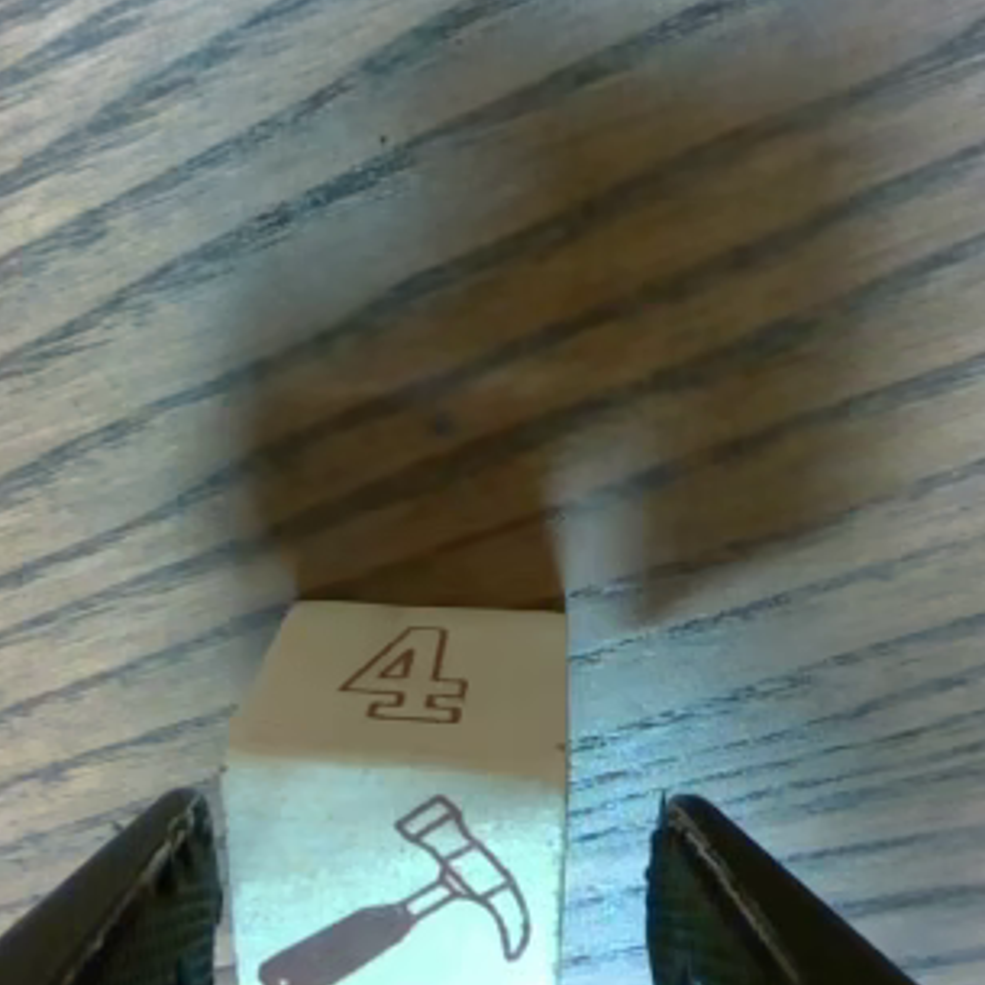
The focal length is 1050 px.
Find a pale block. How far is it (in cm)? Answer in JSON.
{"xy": [395, 734], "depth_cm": 9.2}
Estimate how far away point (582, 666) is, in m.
0.116
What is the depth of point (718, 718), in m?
0.116
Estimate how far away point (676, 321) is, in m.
0.102
